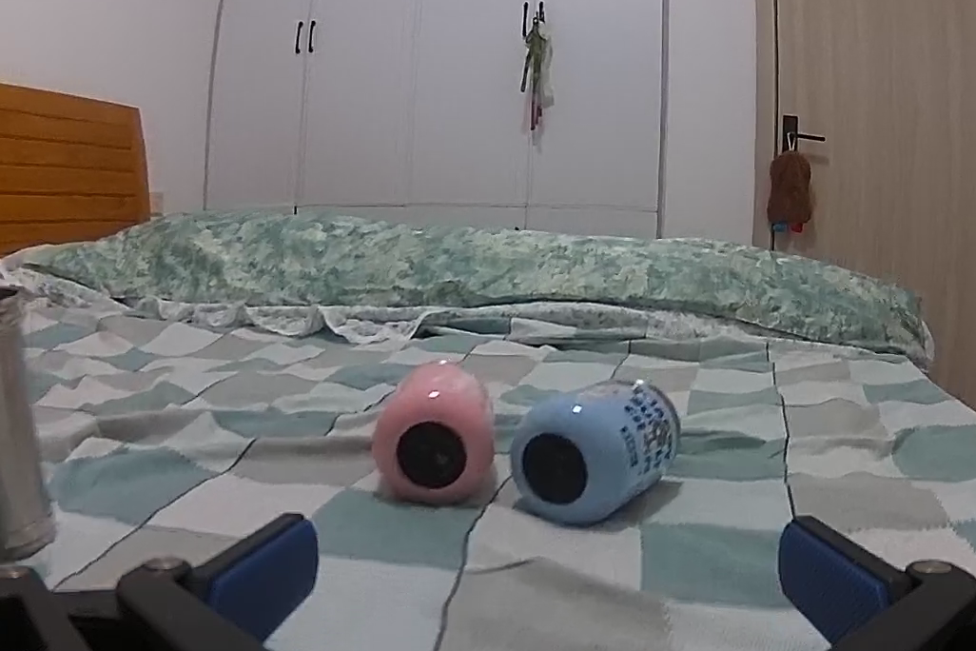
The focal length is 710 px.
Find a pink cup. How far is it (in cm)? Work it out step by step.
Pixel: (434, 434)
Edges: (374, 433), (493, 433)
Size in the image = 493 − 374 = 119 px
Physical size ≈ 8.0 cm
Distance from the camera = focal length × physical size ÷ size in the image = 710 × 8.0 ÷ 119 = 47.7 cm
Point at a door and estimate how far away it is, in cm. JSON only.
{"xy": [881, 94], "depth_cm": 210.5}
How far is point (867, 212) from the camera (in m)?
2.172
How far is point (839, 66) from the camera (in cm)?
211.5
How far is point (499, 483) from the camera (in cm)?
50.0
